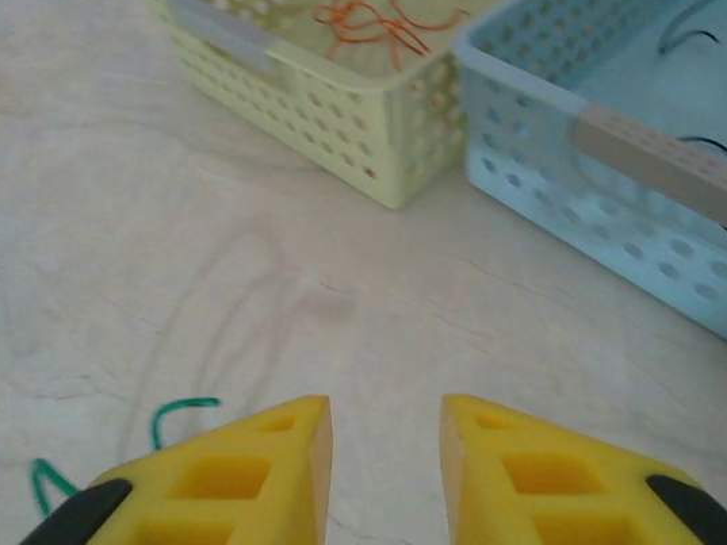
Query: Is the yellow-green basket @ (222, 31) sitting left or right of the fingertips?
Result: Left.
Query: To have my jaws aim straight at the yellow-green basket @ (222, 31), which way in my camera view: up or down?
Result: Up.
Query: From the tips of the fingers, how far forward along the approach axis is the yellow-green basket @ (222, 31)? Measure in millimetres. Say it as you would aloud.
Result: One hundred eighty-six millimetres.
